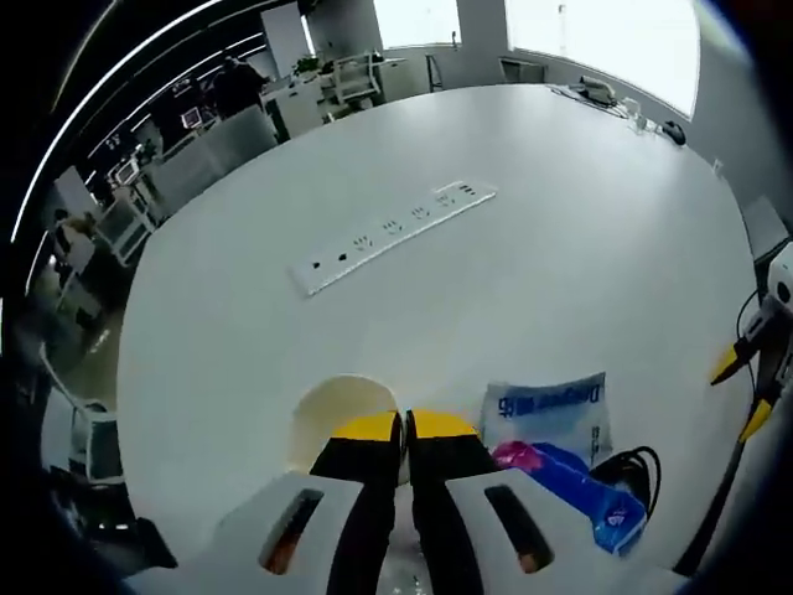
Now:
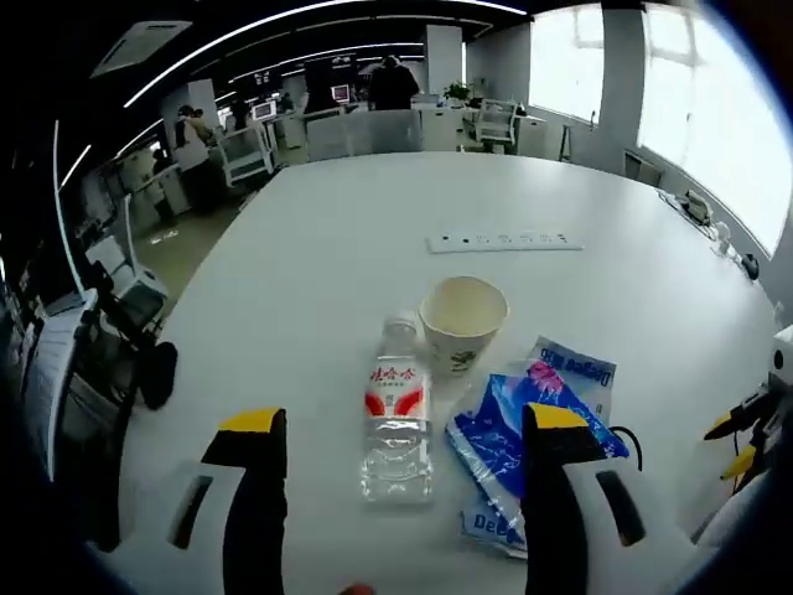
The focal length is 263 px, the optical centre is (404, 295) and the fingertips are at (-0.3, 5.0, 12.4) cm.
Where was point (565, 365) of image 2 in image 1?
[537, 405]
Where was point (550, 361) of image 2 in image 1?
[515, 410]
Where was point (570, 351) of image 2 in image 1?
[539, 388]
